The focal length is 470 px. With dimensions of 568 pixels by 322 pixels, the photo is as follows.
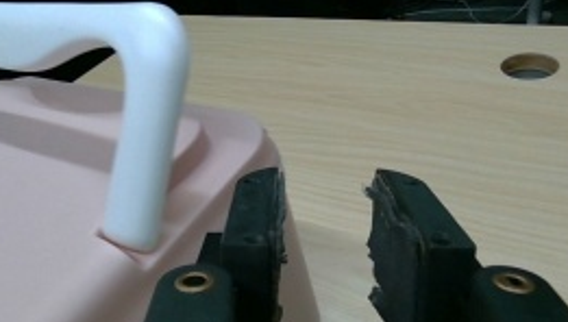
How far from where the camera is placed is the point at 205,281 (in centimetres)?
7.2

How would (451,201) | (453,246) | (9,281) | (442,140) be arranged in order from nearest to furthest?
1. (453,246)
2. (9,281)
3. (451,201)
4. (442,140)

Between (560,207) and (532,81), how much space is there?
0.514 feet

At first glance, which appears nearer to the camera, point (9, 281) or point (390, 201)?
point (390, 201)

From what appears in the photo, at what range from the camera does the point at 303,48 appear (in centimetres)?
56.8

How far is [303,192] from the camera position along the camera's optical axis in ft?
1.227

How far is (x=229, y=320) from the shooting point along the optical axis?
0.204 ft

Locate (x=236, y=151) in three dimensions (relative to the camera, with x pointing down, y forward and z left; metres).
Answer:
(-0.004, 0.183, 0.018)

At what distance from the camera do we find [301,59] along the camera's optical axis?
54.9cm

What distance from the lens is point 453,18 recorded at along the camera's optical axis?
1889 mm

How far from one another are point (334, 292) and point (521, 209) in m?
0.137

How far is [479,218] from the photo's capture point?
0.315 m

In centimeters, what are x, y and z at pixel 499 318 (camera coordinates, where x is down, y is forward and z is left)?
(2.1, 6.2, -2.9)

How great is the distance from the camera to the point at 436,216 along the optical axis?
0.084 meters

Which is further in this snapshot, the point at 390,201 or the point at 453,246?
the point at 390,201

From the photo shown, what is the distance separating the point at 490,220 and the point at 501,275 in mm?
263

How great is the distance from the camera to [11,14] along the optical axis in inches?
7.22

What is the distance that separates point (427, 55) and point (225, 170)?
0.382 metres

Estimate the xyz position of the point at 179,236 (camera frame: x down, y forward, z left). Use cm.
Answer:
(2.4, 15.3, 3.4)

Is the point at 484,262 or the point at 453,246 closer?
the point at 453,246

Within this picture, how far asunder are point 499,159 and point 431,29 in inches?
9.35

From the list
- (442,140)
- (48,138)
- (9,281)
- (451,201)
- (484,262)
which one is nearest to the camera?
(9,281)

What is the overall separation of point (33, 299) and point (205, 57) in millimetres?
509
